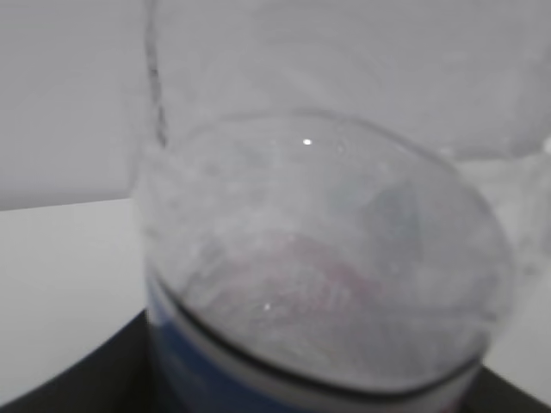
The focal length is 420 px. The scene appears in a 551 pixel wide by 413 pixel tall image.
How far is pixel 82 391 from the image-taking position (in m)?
0.069

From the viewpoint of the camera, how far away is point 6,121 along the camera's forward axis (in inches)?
12.39

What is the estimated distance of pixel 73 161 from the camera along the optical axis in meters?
0.341

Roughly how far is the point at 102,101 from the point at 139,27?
6.2 centimetres

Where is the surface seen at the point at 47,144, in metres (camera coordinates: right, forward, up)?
(-0.175, 0.329, 0.037)

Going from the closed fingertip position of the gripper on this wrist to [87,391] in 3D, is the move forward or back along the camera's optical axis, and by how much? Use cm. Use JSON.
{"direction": "back", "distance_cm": 5.2}

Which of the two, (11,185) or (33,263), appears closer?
(33,263)

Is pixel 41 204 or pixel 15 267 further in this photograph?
pixel 41 204

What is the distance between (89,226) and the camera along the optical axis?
1.034ft

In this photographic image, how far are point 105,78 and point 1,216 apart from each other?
13.3 cm

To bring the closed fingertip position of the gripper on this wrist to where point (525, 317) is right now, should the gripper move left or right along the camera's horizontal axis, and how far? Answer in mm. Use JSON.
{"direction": "right", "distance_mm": 141}

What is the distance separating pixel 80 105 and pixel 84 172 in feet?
0.187

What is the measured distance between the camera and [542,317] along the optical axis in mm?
244

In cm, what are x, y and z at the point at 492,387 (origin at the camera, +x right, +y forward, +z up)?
(3.8, 7.4, -3.4)

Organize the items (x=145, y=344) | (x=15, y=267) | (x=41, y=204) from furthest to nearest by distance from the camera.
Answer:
(x=41, y=204) > (x=15, y=267) > (x=145, y=344)

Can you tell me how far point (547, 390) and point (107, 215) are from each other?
30.0 cm

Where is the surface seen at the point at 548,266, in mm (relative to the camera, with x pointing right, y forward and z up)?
(183, 287, -50)

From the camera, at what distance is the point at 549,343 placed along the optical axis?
0.746 ft

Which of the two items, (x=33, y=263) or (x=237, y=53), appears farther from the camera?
(x=237, y=53)

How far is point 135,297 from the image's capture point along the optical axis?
25.0 cm

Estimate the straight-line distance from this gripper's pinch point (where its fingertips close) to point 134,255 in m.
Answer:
0.192

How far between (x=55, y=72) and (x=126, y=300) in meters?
0.174

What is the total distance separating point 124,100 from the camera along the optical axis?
327 mm

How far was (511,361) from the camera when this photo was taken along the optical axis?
8.52 inches

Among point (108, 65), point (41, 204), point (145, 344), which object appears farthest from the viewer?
point (41, 204)

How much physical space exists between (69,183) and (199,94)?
5.12 inches

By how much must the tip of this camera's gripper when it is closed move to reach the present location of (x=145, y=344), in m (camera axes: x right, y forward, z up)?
(-0.028, -0.035, 0.001)
